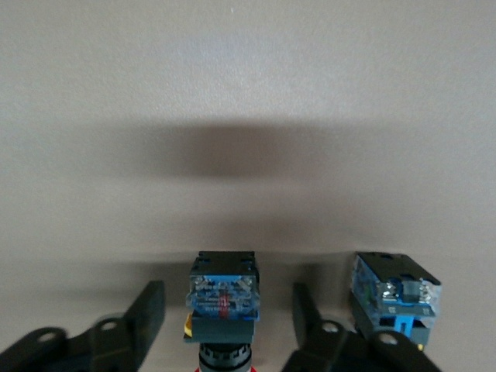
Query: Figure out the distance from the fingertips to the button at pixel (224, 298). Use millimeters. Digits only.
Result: 17
